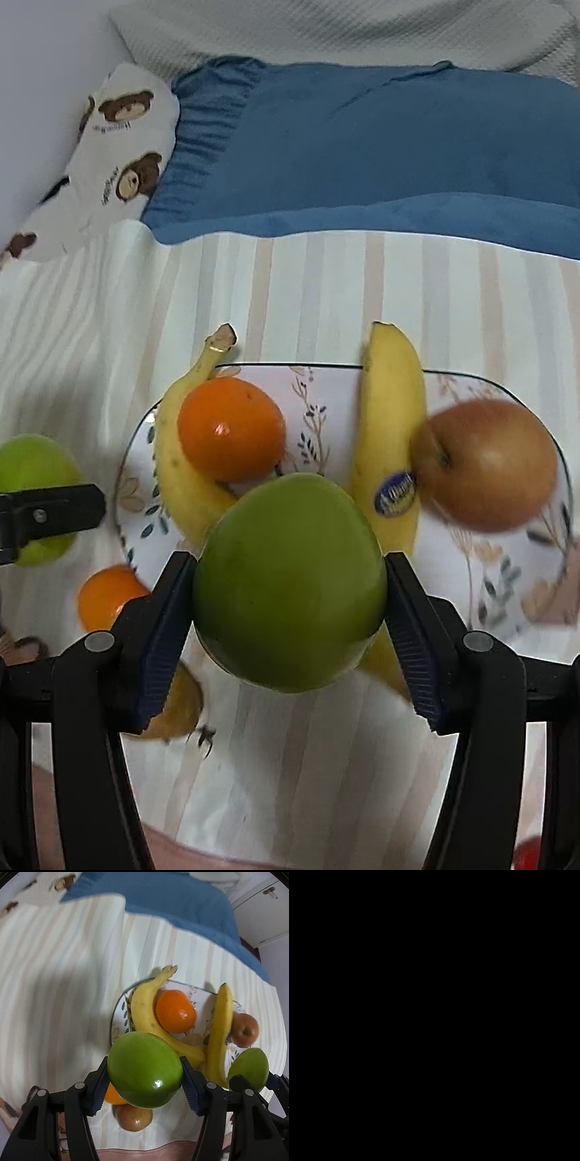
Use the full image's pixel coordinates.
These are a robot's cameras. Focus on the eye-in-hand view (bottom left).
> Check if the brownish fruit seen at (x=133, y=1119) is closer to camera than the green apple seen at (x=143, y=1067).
No.
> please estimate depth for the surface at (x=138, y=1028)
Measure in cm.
Approximately 18.6 centimetres.
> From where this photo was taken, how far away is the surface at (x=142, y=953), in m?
Approximately 0.200 metres.
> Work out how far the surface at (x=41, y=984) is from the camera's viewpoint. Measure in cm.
Approximately 15.1 centimetres.
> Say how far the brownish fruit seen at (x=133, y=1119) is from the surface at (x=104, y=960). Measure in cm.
Roughly 24.2 centimetres in a straight line.
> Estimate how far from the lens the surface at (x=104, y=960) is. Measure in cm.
Somewhere near 16.9 centimetres.
